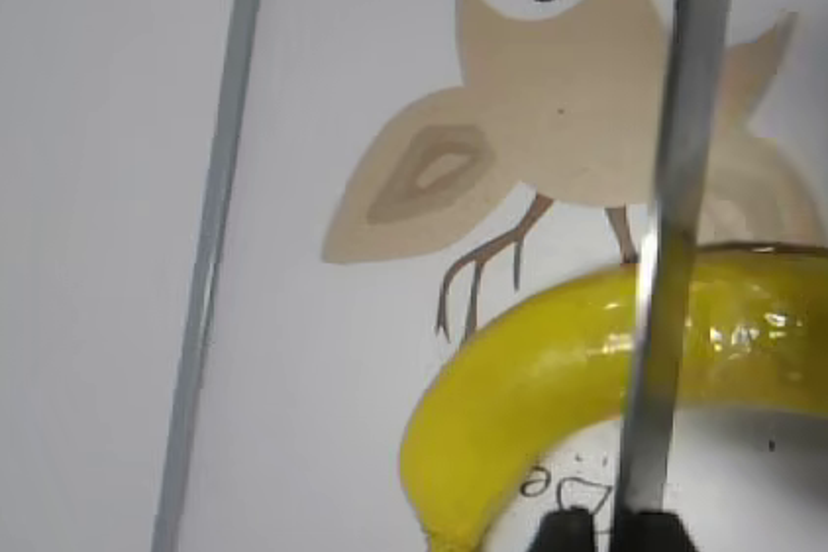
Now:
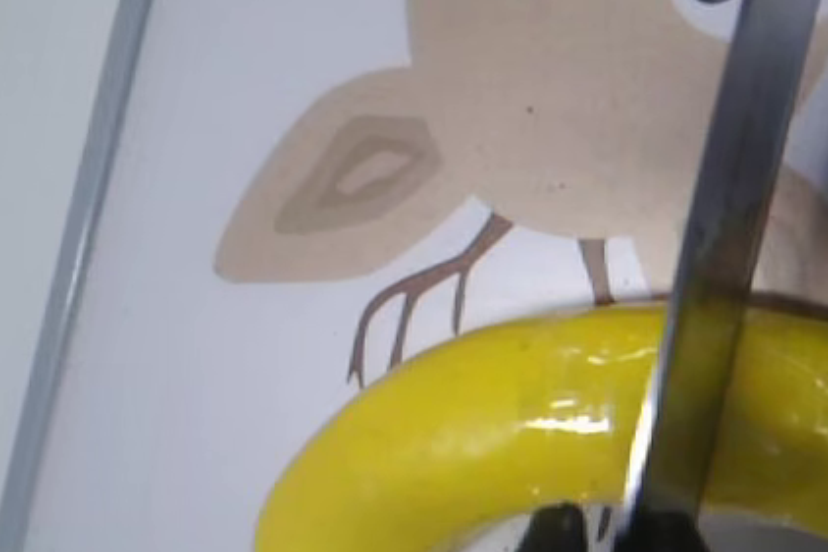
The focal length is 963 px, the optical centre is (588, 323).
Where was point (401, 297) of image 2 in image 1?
[472, 264]
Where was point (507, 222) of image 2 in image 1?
[549, 200]
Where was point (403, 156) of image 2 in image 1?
[463, 155]
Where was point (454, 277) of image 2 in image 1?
[511, 246]
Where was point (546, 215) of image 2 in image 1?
[579, 191]
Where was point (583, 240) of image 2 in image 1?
[609, 209]
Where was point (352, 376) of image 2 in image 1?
[439, 329]
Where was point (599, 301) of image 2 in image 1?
[626, 258]
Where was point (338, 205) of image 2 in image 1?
[416, 198]
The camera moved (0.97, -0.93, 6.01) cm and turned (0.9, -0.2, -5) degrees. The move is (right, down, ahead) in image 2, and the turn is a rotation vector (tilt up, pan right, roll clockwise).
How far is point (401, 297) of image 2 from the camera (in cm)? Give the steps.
Match in image 1: (472, 264)
Lens distortion: small
With the camera's turn undone = (472, 264) rotated by (-0.9, 0.2, 5) degrees = (480, 269)
Shift in x = 480 - 401 = 79 px
Pixels from centre = 480 - 588 = -108 px
Depth = (focal length * move right - pixels from centre * move ahead) / shift = (963 * 0.97 - (-108) * 6.01) / 79 = (934.11 - (-649.08)) / 79 = 1583.19 / 79 = 20.0 cm
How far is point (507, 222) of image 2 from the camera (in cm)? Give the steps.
Match in image 1: (549, 200)
Lens distortion: small
With the camera's turn undone = (549, 200) rotated by (-0.9, 0.2, 5) degrees = (563, 213)
Shift in x = 563 - 507 = 56 px
Pixels from centre = 563 - 588 = -25 px
Depth = (focal length * move right - pixels from centre * move ahead) / shift = (963 * 0.97 - (-25) * 6.01) / 56 = (934.11 - (-150.25)) / 56 = 1084.36 / 56 = 19.4 cm
